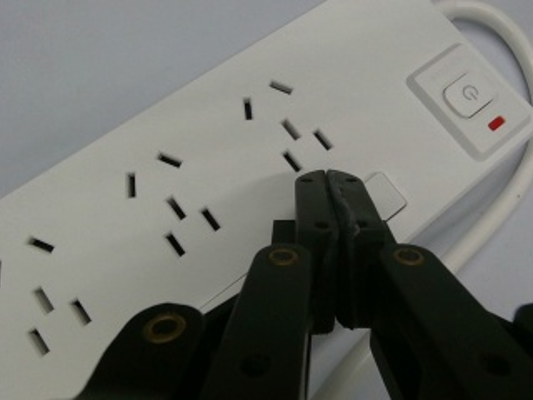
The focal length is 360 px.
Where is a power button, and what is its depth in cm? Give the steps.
Pixel: (468, 94)
Endpoints: (458, 80), (481, 108)
Apparent size = sqrt((481 - 458)^2 + (108 - 80)^2) = 36 px
Actual size: about 1.3 cm
Distance from the camera = focal length * actual size / apparent size = 360 * 1.3 / 36 = 13.0 cm
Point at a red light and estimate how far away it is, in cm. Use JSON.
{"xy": [498, 120], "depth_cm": 12.3}
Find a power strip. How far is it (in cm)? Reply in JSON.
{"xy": [363, 94], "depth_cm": 12.3}
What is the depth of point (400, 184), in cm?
11.6
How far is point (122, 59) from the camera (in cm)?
14.8
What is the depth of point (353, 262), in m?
0.079
